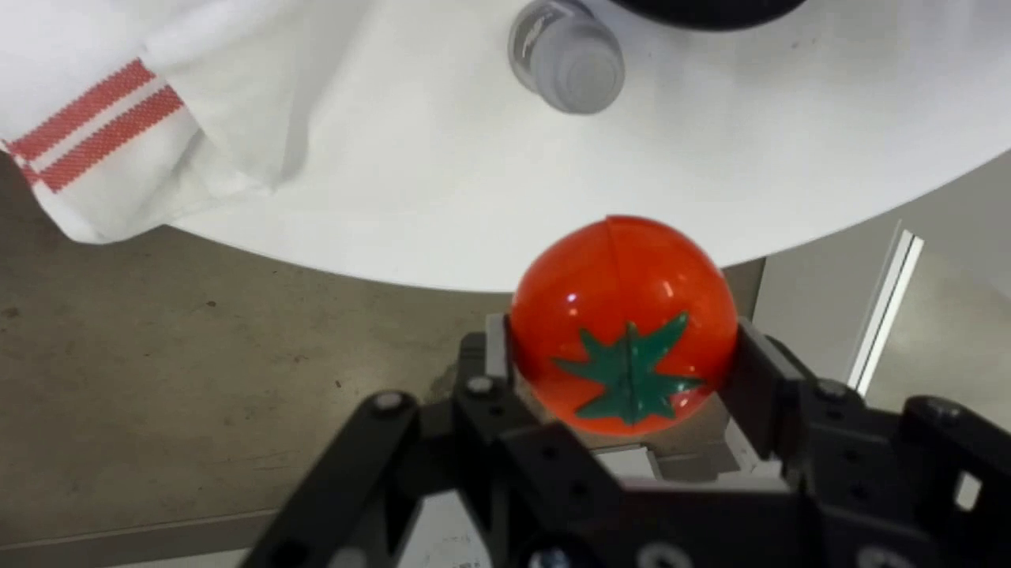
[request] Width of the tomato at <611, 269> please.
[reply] around 5.6 cm
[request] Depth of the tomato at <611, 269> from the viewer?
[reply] around 13.9 cm
